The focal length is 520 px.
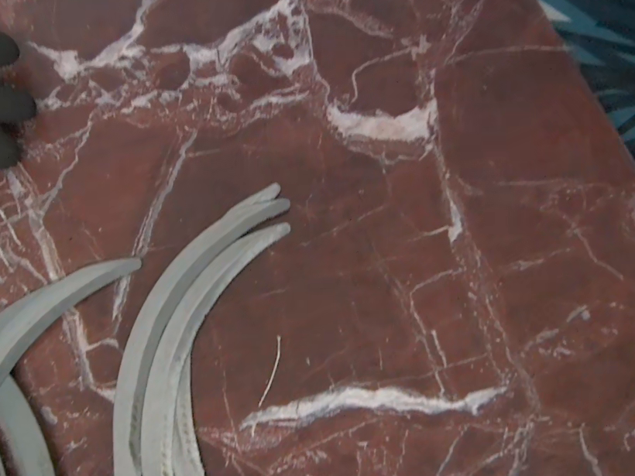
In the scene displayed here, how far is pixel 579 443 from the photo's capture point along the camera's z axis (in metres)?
0.265

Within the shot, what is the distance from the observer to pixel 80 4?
332mm

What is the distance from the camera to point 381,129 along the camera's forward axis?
319 millimetres

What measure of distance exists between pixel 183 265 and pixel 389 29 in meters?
0.194

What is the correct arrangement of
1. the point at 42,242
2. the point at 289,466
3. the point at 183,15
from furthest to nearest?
the point at 183,15 → the point at 42,242 → the point at 289,466

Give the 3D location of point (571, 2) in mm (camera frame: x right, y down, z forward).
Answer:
(175, -153, 403)

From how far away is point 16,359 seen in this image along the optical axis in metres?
0.241

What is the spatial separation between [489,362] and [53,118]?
0.275 m

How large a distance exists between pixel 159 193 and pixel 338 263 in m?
0.107

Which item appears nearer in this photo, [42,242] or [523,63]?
[42,242]

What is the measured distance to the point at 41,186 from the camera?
28.2cm

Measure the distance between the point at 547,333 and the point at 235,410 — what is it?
0.534 ft

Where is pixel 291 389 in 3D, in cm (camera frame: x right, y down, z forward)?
(-1.4, 7.0, 25.7)

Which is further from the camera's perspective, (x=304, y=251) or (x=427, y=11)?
(x=427, y=11)

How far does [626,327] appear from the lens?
28.9 centimetres

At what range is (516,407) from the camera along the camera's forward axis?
0.267 meters

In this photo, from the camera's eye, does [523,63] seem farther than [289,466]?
Yes

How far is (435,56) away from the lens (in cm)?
34.2

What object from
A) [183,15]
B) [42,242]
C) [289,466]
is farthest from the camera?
[183,15]

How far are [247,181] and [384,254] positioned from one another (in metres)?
0.085

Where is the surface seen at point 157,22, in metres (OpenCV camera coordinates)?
(-0.105, -0.130, 0.333)

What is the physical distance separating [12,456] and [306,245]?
0.177m

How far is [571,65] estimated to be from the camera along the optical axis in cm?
34.9
